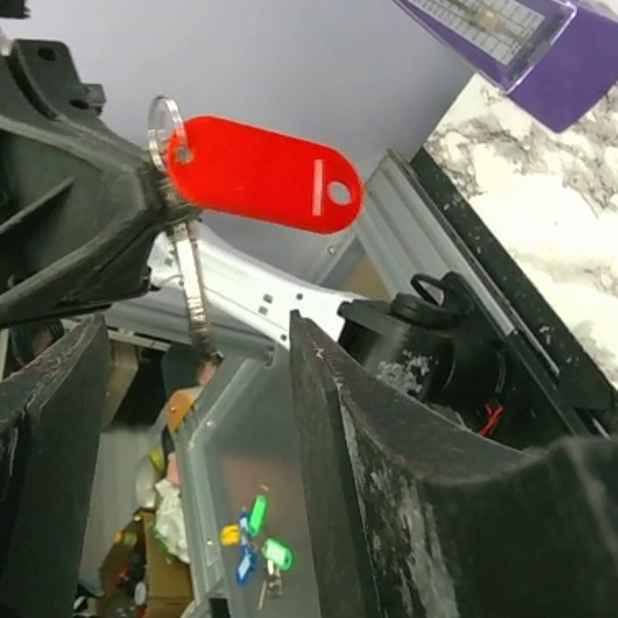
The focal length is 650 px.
Q: If a robot sorting these two by position mixed up its rule and ordered them left-to-right instead of right-to-left, which comes first, the red tag at x=232, y=168 or the purple metronome?
A: the red tag
Q: Which way should the purple metronome be pushed to move it toward the middle of the photo, right or left?
A: left
Q: Adding atmospheric haze in post, where far objects fade toward gray, which of the purple metronome or the red tag at x=232, y=168 would keep more of its original color?
A: the red tag
Q: Cropping slivers off the image's upper edge, which object is lost sooner, the red tag at x=232, y=168 or the purple metronome?
A: the purple metronome
Q: Does a band rising from the image's bottom edge touch the purple metronome before it touches the red tag at x=232, y=168?
A: no
